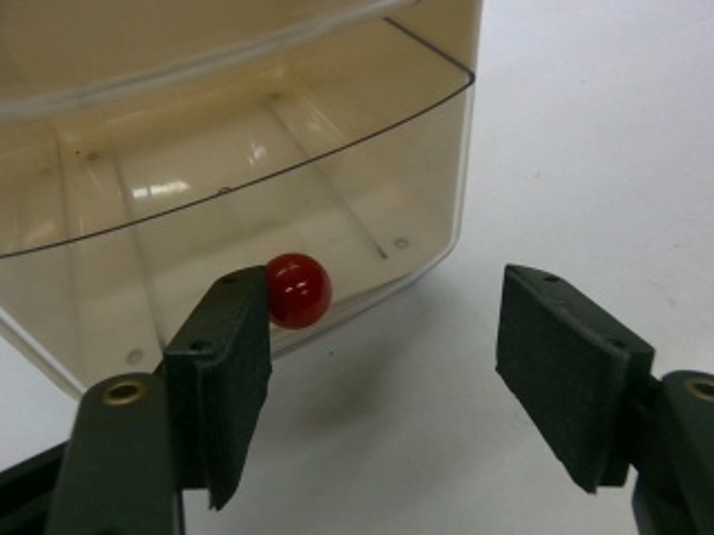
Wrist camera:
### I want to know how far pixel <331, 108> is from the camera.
That's 21.8 centimeters.

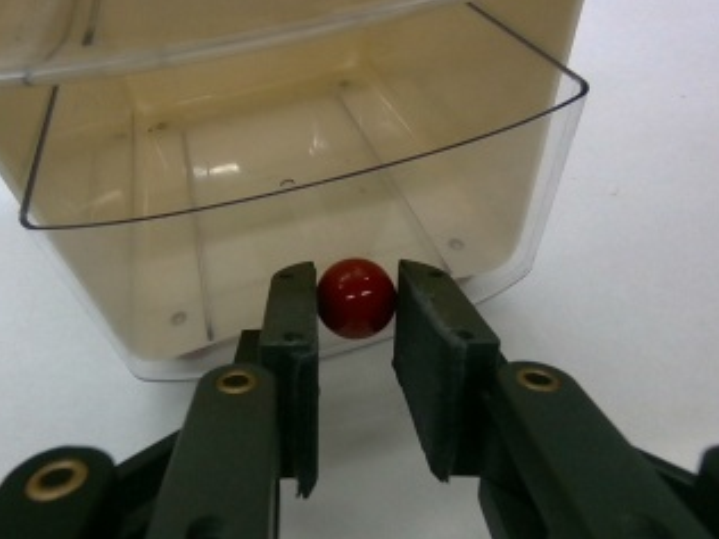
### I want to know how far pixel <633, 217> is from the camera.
That's 20.1 centimeters.

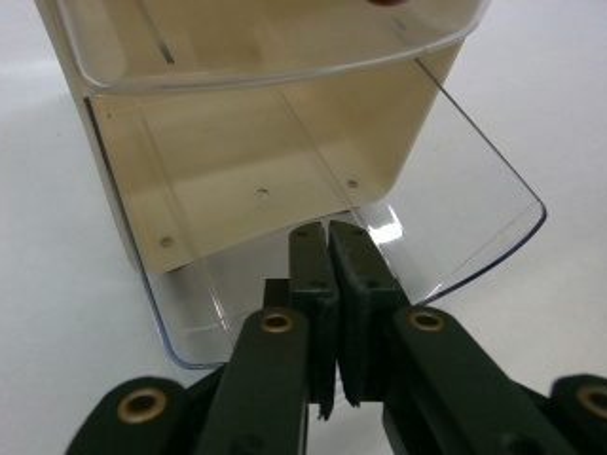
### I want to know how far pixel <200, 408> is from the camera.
That's 6.0 centimeters.

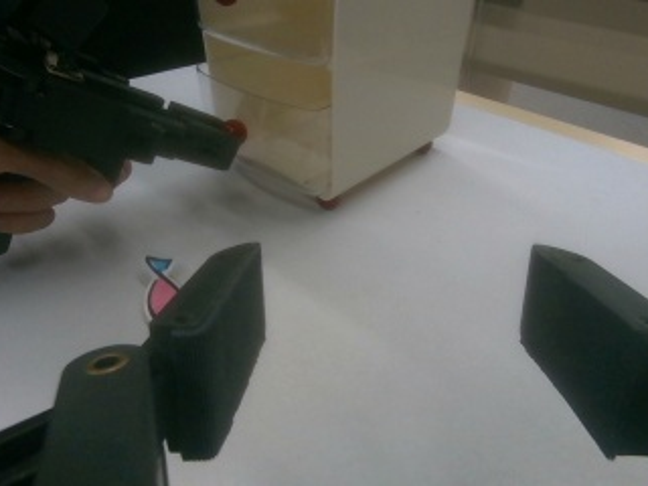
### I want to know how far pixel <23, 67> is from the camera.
That's 18.6 centimeters.

